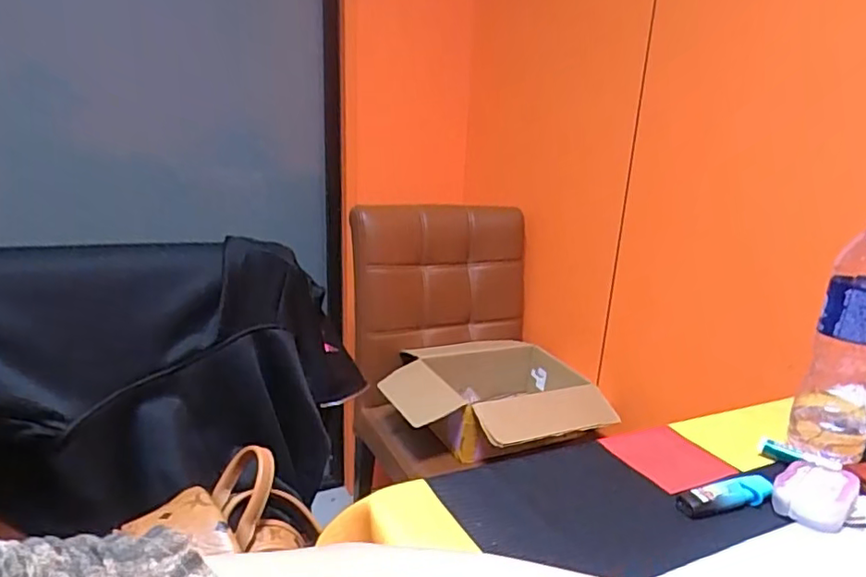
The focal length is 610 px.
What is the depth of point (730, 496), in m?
0.470
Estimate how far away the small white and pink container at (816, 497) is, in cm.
47.3
